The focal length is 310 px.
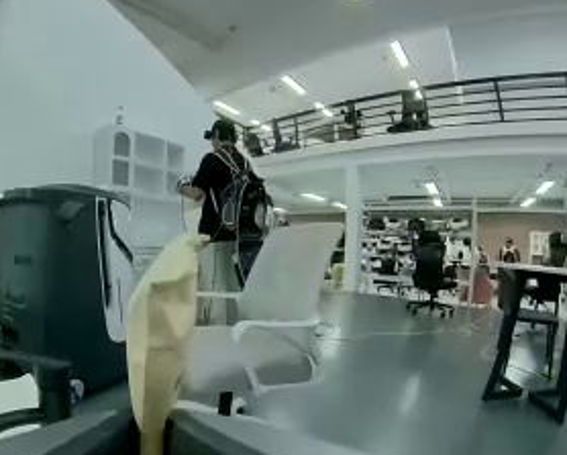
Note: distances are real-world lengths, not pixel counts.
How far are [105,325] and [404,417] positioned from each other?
1.688m

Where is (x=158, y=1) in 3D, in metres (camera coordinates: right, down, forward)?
(-1.948, -4.360, 4.879)

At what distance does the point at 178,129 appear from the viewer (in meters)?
3.363

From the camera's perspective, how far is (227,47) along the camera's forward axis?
6.463 m

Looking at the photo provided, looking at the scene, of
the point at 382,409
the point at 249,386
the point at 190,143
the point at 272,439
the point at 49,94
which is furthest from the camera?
the point at 190,143

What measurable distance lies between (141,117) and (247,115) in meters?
5.403

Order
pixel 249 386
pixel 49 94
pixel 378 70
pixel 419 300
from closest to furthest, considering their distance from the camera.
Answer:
pixel 249 386 → pixel 49 94 → pixel 419 300 → pixel 378 70

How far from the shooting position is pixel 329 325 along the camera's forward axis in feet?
11.267

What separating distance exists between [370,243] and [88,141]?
196.88 inches

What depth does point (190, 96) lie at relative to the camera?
11.963 feet

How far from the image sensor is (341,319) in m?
3.769

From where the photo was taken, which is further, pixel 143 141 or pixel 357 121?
pixel 357 121

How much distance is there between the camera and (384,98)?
608.8 cm

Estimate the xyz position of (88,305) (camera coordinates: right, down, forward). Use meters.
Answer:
(-0.899, 0.372, 1.225)

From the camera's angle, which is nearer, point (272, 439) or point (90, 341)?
point (272, 439)

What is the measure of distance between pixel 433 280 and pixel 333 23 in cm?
483.3

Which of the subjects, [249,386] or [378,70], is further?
[378,70]

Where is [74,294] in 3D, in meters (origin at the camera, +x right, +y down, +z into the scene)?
(-0.931, 0.308, 1.156)

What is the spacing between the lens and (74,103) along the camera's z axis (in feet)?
7.223

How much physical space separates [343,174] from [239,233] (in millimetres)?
4468

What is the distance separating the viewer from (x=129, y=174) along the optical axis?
257.0 centimetres

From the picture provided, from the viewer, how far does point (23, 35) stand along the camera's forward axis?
5.671ft

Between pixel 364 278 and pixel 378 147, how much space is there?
90.68 inches
